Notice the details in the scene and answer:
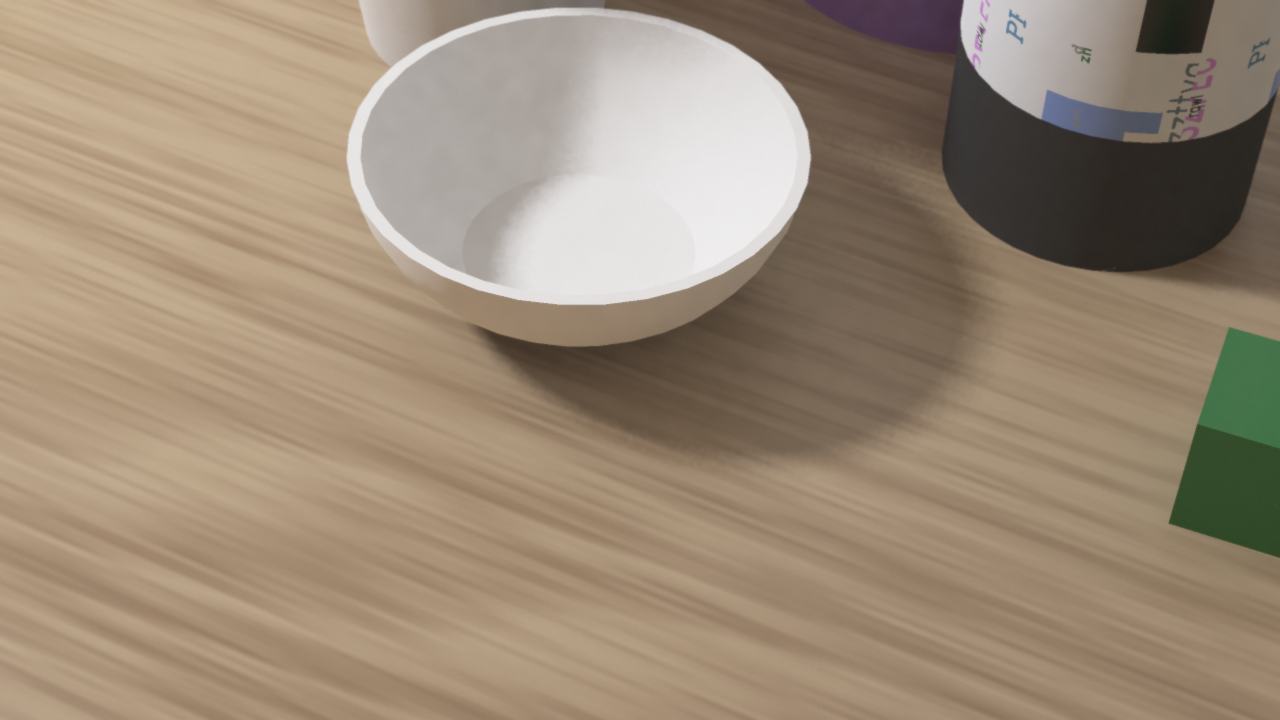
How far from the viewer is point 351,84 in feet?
1.892

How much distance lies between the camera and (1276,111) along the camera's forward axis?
577 millimetres

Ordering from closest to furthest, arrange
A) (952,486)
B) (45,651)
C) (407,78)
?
(45,651)
(952,486)
(407,78)

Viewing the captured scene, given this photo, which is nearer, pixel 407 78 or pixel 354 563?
pixel 354 563

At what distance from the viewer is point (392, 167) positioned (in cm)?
52.1

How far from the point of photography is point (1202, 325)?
0.520m

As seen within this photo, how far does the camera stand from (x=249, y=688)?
44.1 centimetres

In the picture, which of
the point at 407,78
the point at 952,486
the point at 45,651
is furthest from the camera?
the point at 407,78

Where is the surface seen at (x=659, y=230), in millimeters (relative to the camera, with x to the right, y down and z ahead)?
(5, -31, 533)

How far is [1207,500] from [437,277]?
6.65 inches

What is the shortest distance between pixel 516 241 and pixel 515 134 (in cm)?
3.2

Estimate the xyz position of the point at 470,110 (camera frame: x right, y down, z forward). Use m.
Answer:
(-0.041, -0.060, 0.540)

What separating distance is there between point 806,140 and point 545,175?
0.072 meters

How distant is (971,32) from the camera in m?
0.520

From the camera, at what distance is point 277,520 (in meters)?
0.472

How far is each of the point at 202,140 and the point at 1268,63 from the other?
0.845 ft

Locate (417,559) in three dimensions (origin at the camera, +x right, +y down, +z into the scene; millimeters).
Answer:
(-46, 42, 465)

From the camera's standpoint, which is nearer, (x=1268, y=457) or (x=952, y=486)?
(x=1268, y=457)

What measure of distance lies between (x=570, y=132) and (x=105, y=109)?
120 mm

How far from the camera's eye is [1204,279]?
0.531 meters

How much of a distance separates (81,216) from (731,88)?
0.159 m

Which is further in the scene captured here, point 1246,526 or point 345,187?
point 345,187

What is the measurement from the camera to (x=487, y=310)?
0.476 m
